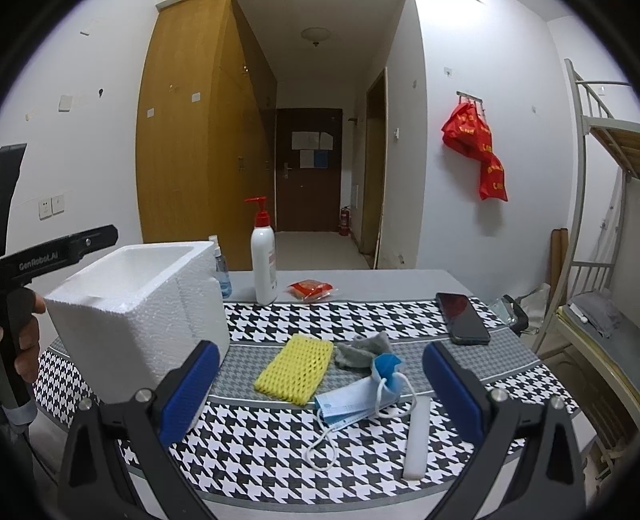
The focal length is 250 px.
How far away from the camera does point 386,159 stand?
1895 mm

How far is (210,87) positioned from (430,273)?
60.37 inches

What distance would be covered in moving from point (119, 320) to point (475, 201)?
5.445 feet

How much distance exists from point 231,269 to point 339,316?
1.60 m

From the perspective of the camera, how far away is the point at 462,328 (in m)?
0.36

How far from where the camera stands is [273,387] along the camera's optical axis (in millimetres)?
266

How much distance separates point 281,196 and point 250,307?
3.59m

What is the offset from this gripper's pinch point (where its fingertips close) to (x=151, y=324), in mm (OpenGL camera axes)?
(-136, -5, -31)

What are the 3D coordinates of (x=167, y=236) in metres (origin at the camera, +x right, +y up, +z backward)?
(-1.034, 0.242, -1.417)

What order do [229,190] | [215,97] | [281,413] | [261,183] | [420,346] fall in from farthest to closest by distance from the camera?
1. [261,183]
2. [229,190]
3. [215,97]
4. [420,346]
5. [281,413]

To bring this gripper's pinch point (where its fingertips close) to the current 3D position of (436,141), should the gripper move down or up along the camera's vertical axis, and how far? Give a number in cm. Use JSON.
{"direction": "up", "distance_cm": 77.5}

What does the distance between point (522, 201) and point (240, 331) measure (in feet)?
6.21

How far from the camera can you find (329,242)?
346.4 cm

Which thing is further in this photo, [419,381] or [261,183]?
[261,183]

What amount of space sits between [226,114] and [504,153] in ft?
6.34

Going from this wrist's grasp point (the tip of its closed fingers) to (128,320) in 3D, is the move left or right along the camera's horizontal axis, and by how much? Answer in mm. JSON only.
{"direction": "left", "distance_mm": 139}

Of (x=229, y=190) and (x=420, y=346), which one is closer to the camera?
(x=420, y=346)

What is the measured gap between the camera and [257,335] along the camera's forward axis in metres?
0.38

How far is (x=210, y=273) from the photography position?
0.917 feet

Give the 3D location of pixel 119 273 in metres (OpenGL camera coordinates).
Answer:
(-0.289, -0.001, -0.266)

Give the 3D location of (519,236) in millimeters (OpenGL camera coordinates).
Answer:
(1473, 264, -1352)

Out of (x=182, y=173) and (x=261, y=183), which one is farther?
(x=261, y=183)

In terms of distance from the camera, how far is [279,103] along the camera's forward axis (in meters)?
3.17

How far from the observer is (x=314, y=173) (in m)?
3.65

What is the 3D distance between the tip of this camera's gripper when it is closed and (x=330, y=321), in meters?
0.29

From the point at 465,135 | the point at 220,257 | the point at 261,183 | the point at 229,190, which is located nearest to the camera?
the point at 220,257

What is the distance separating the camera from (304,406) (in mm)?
253
